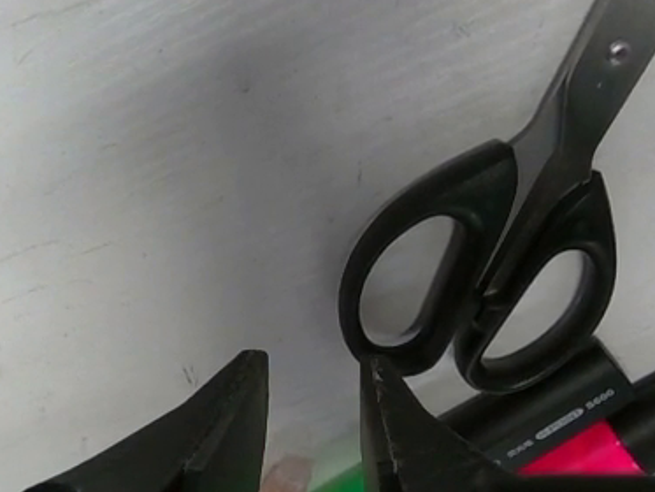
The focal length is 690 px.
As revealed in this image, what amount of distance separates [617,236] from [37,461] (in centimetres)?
16.5

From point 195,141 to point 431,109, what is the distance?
0.047 m

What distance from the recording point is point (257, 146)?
5.55 inches

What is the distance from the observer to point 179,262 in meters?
0.156

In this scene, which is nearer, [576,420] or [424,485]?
[424,485]

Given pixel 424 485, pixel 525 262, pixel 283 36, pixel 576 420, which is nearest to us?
pixel 424 485

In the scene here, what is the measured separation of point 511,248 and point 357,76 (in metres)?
0.052

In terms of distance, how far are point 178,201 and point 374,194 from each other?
42 mm

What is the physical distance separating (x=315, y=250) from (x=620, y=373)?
8.7cm

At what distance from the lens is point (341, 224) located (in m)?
0.153

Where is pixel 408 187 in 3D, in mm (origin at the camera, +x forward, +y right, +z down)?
(149, 17, -12)

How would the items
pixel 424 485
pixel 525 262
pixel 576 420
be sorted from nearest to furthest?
pixel 424 485
pixel 525 262
pixel 576 420

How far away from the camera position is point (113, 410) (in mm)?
181

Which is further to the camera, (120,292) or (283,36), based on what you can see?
(120,292)

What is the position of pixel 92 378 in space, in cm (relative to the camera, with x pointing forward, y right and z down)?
(17.4, -6.0, 3.4)

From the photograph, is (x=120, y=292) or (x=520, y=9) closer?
(x=520, y=9)

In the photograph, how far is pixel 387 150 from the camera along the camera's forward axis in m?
0.144

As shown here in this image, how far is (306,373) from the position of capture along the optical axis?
0.179m

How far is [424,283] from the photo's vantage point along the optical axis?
16.4 centimetres

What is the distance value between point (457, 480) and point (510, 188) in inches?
3.16

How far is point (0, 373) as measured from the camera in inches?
6.69

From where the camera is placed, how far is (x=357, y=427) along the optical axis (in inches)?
7.59

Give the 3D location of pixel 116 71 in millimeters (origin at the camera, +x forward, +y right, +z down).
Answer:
(130, -39, -32)
